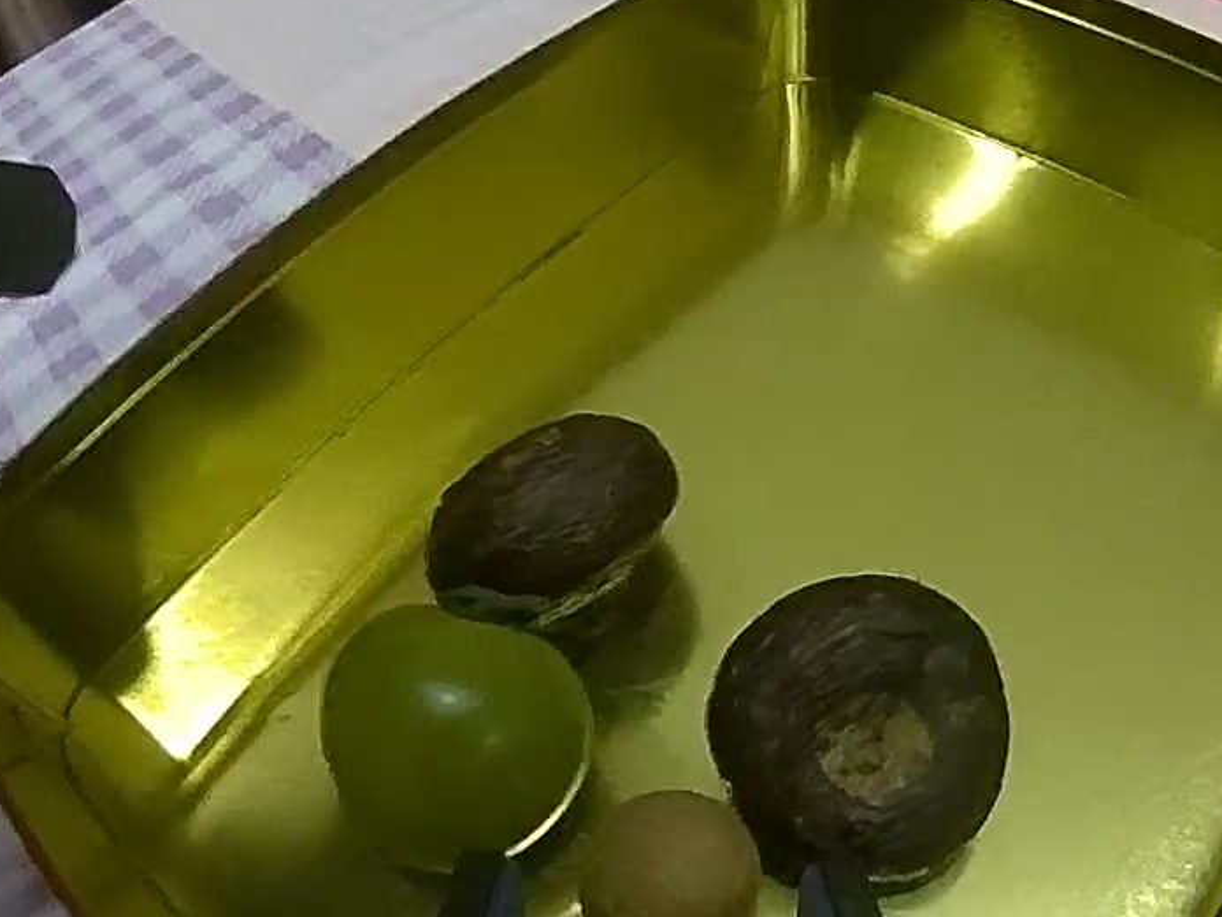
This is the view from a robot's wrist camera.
Which direction, right or left, gets the green fruit near [457, 733] over to the gold tin near [1175, 115]? -> right
With respect to the picture, does the green fruit near [457, 733] head down or up to reach the gold tin near [1175, 115]? -> up
Is the width of the green fruit near [457, 733] over 5.2 cm? (Y/N) -> N
